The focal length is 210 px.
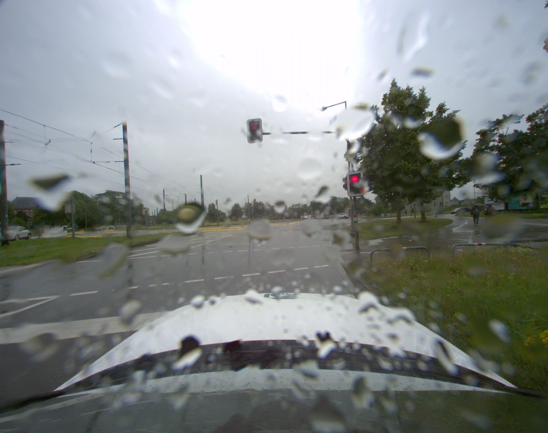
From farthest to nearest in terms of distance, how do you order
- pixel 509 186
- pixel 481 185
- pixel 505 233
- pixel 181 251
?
pixel 481 185
pixel 509 186
pixel 505 233
pixel 181 251

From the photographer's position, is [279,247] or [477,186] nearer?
[279,247]

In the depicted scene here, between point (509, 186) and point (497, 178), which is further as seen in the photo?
point (497, 178)

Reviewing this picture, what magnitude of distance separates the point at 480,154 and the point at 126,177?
52.6 metres

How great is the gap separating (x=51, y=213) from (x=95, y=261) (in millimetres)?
66699

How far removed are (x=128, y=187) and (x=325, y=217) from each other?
53.9 m

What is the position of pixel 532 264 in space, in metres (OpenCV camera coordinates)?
(5.12, 0.98, 4.13)

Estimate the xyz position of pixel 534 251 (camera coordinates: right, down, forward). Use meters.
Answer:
(6.30, 0.87, 5.03)

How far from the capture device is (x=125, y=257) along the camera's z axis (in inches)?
319

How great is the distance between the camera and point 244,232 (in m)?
18.5

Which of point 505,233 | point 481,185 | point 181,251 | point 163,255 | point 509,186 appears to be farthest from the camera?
point 481,185

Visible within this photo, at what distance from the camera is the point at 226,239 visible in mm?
13618

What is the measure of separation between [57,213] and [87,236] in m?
46.6

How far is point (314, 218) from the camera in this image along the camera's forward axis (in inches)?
2722

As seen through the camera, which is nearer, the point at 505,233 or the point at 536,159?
the point at 505,233

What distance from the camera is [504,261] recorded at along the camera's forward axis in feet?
13.1

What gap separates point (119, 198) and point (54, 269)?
8928 cm

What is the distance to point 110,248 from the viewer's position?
942cm

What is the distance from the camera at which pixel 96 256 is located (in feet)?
27.6

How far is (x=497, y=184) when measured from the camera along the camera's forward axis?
34.4m

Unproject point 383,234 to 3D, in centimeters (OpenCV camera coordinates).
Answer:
(653, 119, 1262)

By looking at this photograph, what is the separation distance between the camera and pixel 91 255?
821 centimetres

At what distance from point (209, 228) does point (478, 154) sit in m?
45.5
